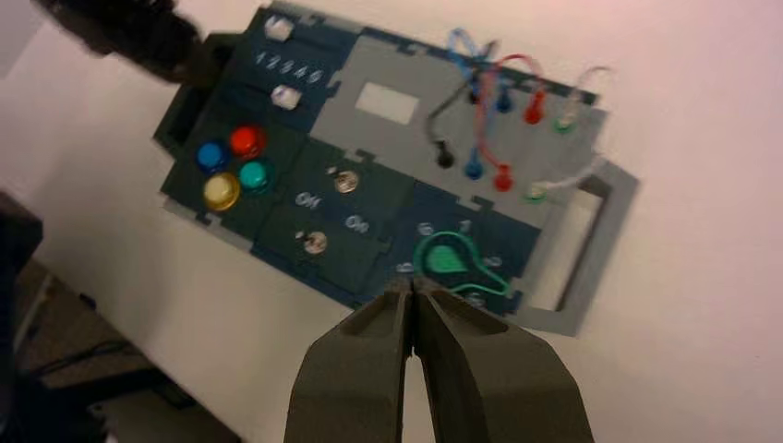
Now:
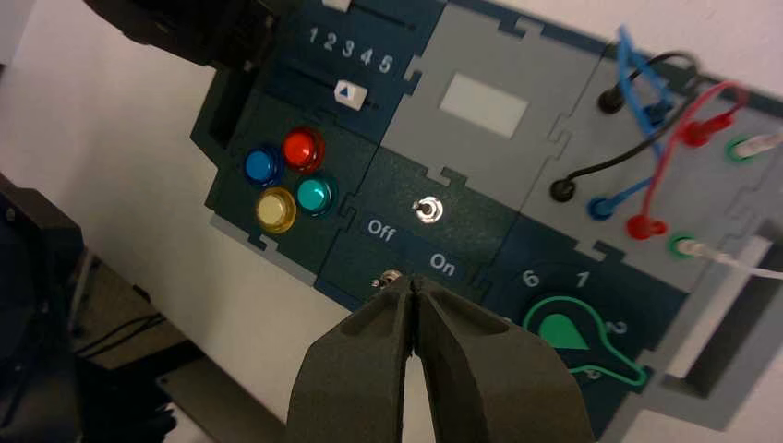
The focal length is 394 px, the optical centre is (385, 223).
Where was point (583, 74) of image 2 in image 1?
[455, 78]
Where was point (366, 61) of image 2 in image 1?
[300, 75]
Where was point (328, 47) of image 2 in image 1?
[270, 66]
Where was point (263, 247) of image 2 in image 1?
[208, 223]
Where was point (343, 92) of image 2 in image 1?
[280, 94]
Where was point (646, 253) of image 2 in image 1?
[509, 201]
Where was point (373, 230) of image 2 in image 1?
[301, 201]
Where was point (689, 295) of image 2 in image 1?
[541, 231]
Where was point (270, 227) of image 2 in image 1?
[215, 205]
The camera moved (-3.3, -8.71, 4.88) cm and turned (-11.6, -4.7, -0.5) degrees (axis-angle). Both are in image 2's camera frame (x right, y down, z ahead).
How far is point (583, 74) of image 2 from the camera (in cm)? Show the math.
Match in image 1: (455, 78)
Lens distortion: small
Without the rotation = (455, 78) rotated by (11.6, 4.7, 0.5) degrees = (500, -25)
Parallax in y = -25 - 74 = -99 px
Pixels from centre = -25 - 223 = -248 px
Depth = (focal length × move down - pixels from centre × move ahead) / parallax = (394 × (-8.71) - (-248) × 4.88) / (-99) = (-3431.74 - (-1210.24)) / (-99) = -2221.5 / (-99) = 22.4 cm
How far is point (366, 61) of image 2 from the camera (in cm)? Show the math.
Match in image 1: (300, 75)
Lens distortion: small
Without the rotation = (300, 75) rotated by (11.6, 4.7, 0.5) degrees = (328, -23)
Parallax in y = -23 - 61 = -84 px
Pixels from centre = -23 - 223 = -246 px
Depth = (focal length × move down - pixels from centre × move ahead) / parallax = (394 × (-8.71) - (-246) × 4.88) / (-84) = (-3431.74 - (-1200.48)) / (-84) = -2231.26 / (-84) = 26.6 cm
